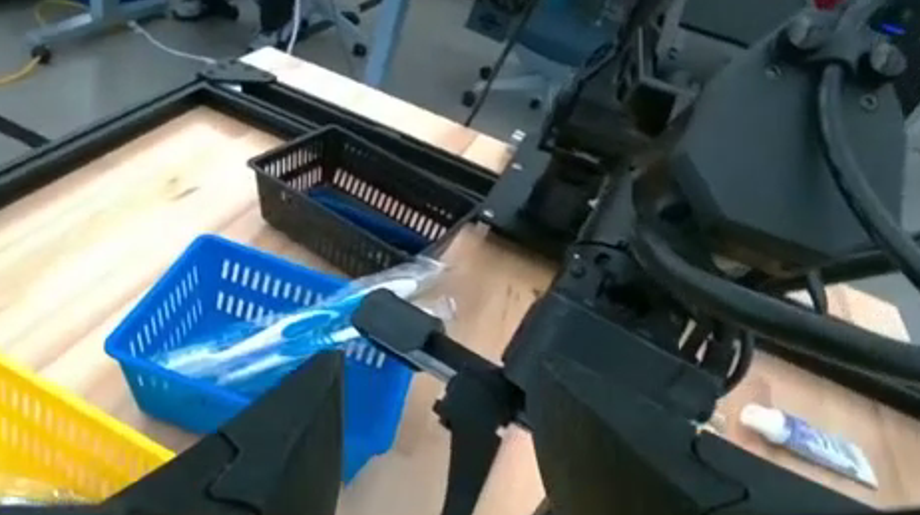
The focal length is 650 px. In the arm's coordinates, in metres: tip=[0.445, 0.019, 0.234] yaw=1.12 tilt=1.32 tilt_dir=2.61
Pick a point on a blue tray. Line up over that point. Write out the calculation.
Blue tray: at (237, 335)
Where the gripper would land: below the picture
Offset right in the picture ≈ -0.046 m
Offset up in the picture ≈ 0.201 m
Picture right, in the arm's axes = (cos(yaw), sin(yaw)) = (cos(1.12), sin(1.12)) = (0.436, 0.900)
Picture up, in the arm's axes = (-sin(yaw), cos(yaw)) = (-0.900, 0.436)
Move = offset right * picture right + offset up * picture up = -0.046 * (0.436, 0.900) + 0.201 * (-0.900, 0.436) = (-0.201, 0.046) m
New position = tip + move = (0.445, 0.019) + (-0.201, 0.046) = (0.244, 0.065) m
Distance to move = sqrt((-0.201)^2 + 0.046^2) = 0.206 m
Already lined up (within 0.02 m)? 0.206 >= 0.02, so no
